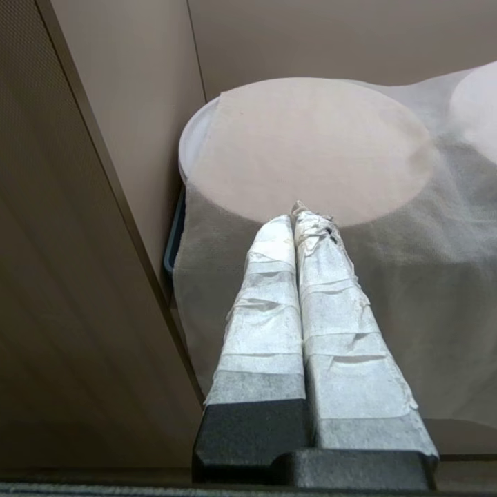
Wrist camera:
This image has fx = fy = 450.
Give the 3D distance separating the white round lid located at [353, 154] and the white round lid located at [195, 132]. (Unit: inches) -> distance from the white round lid located at [353, 154] to the white round lid located at [195, 132] is roughly 6.2 inches
